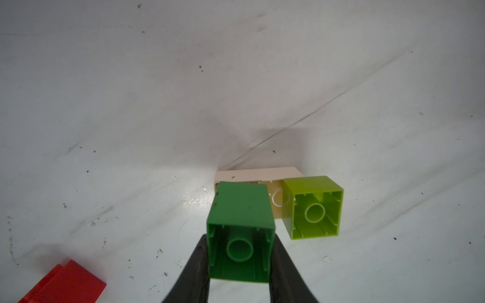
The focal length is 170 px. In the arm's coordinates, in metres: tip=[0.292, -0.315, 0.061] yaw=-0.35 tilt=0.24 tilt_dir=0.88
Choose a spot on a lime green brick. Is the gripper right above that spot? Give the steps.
Lime green brick: at (312, 195)
Going straight down, the gripper lands at: (240, 243)
Offset right in the picture ≈ 0.047 m
Offset up in the picture ≈ 0.019 m
Picture right, in the arm's axes = (cos(yaw), sin(yaw)) = (cos(-0.35), sin(-0.35)) = (0.939, -0.343)
Picture up, in the arm's axes = (-sin(yaw), cos(yaw)) = (0.343, 0.939)
Move = offset right · picture right + offset up · picture up = 0.047 · (0.939, -0.343) + 0.019 · (0.343, 0.939) = (0.051, 0.002) m
New position = tip + move = (0.292, -0.315) + (0.051, 0.002) = (0.343, -0.313) m
Length of the move = √(0.051² + 0.002²) = 0.051 m
Lined up (within 0.02 m)? 0.051 ≥ 0.02, so no
